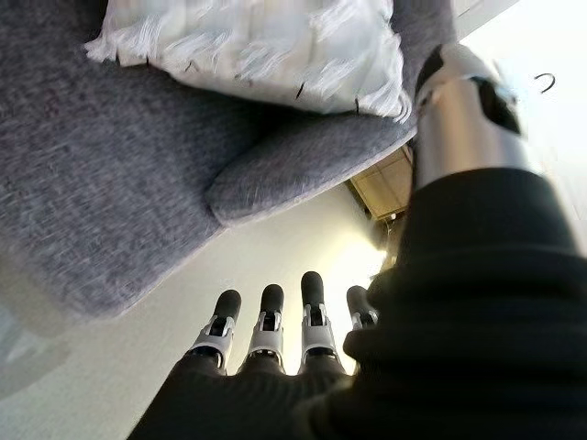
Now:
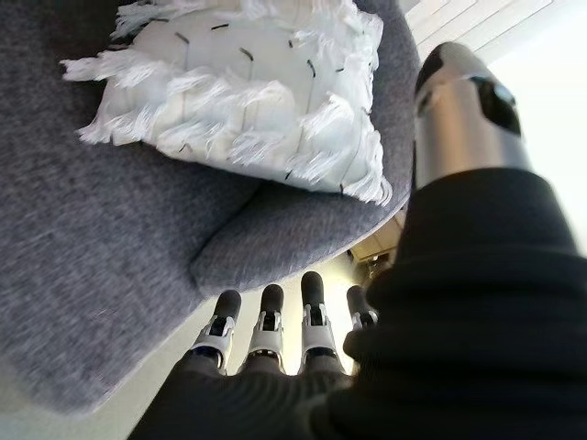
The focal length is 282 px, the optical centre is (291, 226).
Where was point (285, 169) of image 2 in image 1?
[297, 83]
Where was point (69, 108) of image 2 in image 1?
[74, 24]
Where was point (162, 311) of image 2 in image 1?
[180, 232]
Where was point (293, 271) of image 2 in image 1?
[305, 191]
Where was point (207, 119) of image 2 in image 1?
[212, 29]
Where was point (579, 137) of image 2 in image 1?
out of view
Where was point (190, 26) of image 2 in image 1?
out of view
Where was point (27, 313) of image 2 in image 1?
[51, 219]
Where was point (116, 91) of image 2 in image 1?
[119, 2]
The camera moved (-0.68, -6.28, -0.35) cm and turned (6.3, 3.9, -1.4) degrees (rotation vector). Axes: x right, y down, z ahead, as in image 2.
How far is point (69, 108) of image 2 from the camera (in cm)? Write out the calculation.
Same point in image 1: (74, 24)
Lens distortion: small
With the camera's turn undone = (74, 24) rotated by (-6.3, -3.9, 1.4) degrees = (64, 53)
Parallax in y = 53 - 108 = -55 px
Pixels from centre = 53 - 226 = -173 px
Depth = (focal length * move down - pixels from centre * move ahead) / parallax = (282 * (-6.28) - (-173) * (-0.35)) / (-55) = (-1770.96 - 60.55) / (-55) = -1831.51 / (-55) = 33.3 cm
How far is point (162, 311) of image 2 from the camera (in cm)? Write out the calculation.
Same point in image 1: (180, 232)
Lens distortion: small
With the camera's turn undone = (180, 232) rotated by (-6.3, -3.9, 1.4) degrees = (156, 261)
Parallax in y = 261 - 311 = -50 px
Pixels from centre = 261 - 226 = 35 px
Depth = (focal length * move down - pixels from centre * move ahead) / parallax = (282 * (-6.28) - 35 * (-0.35)) / (-50) = (-1770.96 - (-12.25)) / (-50) = -1758.71 / (-50) = 35.2 cm
